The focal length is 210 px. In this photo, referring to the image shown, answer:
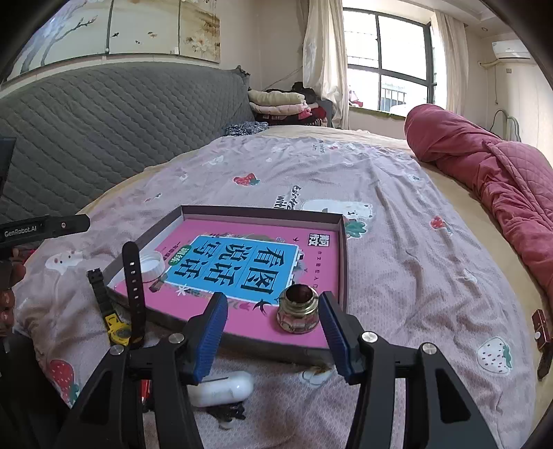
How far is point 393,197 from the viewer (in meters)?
0.437

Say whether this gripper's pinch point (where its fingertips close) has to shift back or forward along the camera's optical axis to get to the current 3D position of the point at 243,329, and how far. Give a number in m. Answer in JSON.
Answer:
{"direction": "forward", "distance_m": 0.064}

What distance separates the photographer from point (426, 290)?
21.3cm

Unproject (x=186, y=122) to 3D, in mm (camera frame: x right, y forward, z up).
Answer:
(-482, 954, 649)

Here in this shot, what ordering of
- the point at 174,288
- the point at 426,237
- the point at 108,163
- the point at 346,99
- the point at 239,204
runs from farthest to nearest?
the point at 346,99, the point at 108,163, the point at 239,204, the point at 426,237, the point at 174,288

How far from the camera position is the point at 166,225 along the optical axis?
0.349m

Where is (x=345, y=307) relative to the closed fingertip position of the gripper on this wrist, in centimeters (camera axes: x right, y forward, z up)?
(6.4, 5.1, -2.4)

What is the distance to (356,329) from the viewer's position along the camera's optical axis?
0.082 m

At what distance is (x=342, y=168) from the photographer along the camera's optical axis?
1.908 ft

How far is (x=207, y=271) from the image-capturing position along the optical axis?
0.871 feet

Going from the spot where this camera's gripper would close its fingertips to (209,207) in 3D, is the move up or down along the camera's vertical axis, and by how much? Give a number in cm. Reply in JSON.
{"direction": "up", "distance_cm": 10.0}

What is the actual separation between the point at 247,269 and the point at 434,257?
0.943ft

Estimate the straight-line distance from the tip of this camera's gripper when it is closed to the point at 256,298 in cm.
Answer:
10.4

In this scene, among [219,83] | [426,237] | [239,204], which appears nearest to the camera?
[426,237]

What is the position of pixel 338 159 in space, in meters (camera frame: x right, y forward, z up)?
(0.212, 0.644, 0.272)

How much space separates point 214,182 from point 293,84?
8.149 feet

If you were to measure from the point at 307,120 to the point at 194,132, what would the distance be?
111.4 centimetres

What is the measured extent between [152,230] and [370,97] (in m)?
3.600

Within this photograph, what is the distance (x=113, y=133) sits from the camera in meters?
0.569

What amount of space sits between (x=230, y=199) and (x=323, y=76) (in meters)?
2.490

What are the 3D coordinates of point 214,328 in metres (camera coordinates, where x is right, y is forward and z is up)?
(-0.028, 0.092, -0.042)

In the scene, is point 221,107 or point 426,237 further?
point 221,107

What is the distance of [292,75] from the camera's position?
2.088 meters

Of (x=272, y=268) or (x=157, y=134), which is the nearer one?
(x=272, y=268)

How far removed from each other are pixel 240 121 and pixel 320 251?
5.141 feet

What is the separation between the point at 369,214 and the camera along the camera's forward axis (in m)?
0.386

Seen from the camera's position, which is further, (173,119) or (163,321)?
(173,119)
